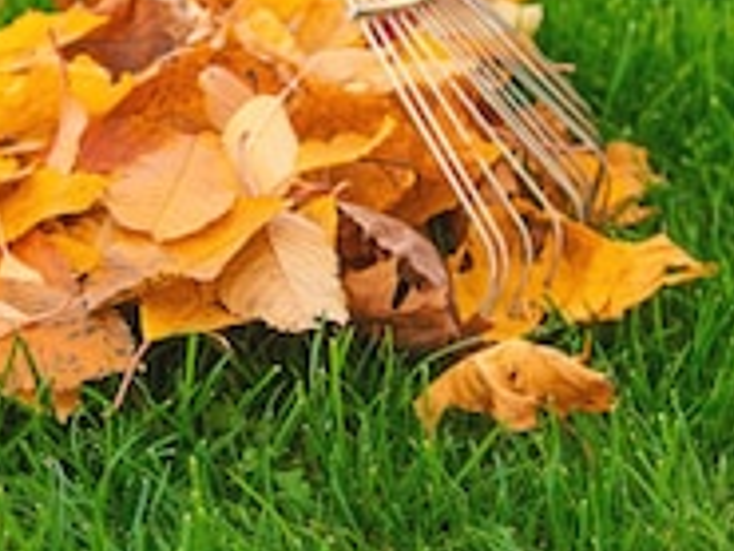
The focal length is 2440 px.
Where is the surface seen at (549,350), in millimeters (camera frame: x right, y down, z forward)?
(134, 55, 1828)

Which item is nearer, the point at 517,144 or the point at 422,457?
the point at 422,457

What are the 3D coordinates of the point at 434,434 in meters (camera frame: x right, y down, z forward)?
(0.05, 0.12, 1.83)

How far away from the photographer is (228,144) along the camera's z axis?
1887mm

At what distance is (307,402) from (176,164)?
216mm

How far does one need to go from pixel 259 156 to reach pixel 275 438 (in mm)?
220

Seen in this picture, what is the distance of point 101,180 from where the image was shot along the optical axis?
6.14 feet

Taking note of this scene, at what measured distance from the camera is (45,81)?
1.98 metres

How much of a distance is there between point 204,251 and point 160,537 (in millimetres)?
261

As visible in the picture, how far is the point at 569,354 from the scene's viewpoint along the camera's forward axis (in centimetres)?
195

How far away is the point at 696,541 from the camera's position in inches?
67.1

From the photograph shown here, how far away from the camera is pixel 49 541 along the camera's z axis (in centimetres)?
164

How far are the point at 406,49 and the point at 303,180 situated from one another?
0.17 m

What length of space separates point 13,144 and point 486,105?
1.35 ft

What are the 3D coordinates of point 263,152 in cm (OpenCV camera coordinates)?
(-8, -9, 188)

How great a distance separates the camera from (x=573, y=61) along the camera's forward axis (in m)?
2.49

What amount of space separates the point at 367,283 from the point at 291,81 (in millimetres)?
203

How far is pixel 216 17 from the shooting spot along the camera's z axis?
7.02 feet

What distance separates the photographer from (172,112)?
199cm
